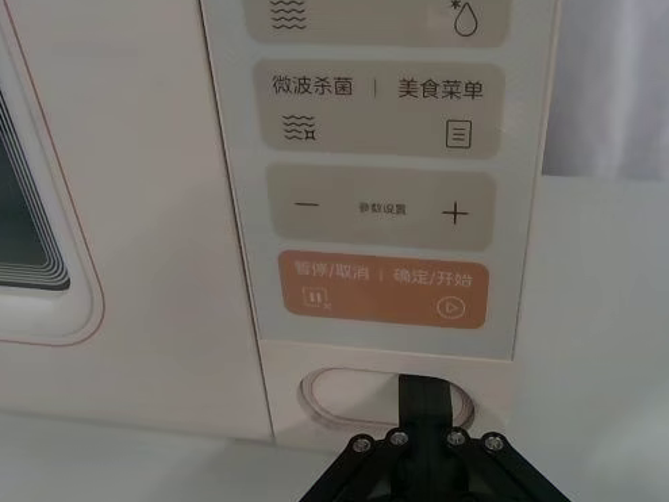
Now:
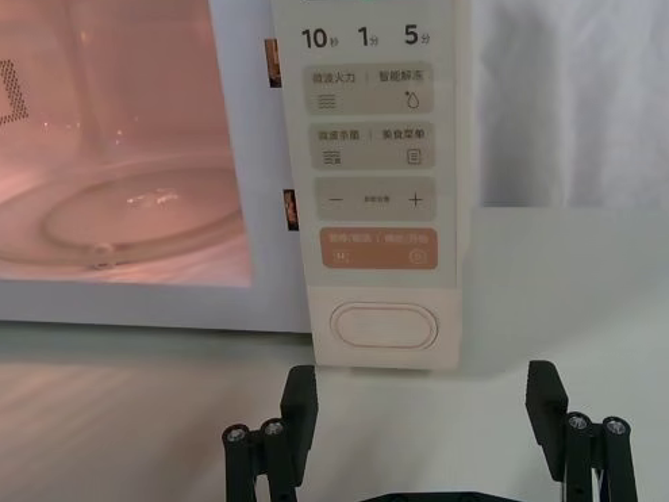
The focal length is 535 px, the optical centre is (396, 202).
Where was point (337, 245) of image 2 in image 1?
[309, 280]
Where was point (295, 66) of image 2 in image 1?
out of view
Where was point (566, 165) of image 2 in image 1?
[620, 123]
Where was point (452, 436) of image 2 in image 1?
out of view
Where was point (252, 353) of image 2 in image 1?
hidden
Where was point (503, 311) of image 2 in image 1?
[555, 344]
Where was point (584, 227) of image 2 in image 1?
[652, 211]
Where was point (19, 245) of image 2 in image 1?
out of view
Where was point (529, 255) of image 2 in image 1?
[583, 250]
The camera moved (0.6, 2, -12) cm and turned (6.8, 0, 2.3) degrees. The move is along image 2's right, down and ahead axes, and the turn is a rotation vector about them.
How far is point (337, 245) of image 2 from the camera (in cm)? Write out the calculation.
Match in image 1: (309, 280)
Lens distortion: small
With the camera's turn undone = (309, 280) rotated by (-6.8, 0, -2.3) degrees = (311, 350)
Parallax in y = 350 − 245 = 105 px
Pixels from centre = 350 − 202 = 148 px
Depth = (focal length × move down − pixels from centre × move ahead) ÷ parallax = (535 × 2 − 148 × (-12)) ÷ 105 = (1070 − (-1776)) ÷ 105 = 2846 ÷ 105 = 27.1 cm
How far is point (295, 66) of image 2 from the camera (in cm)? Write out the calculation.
Match in image 1: out of view, so can't triangulate
Estimated depth ≈ 23.8 cm
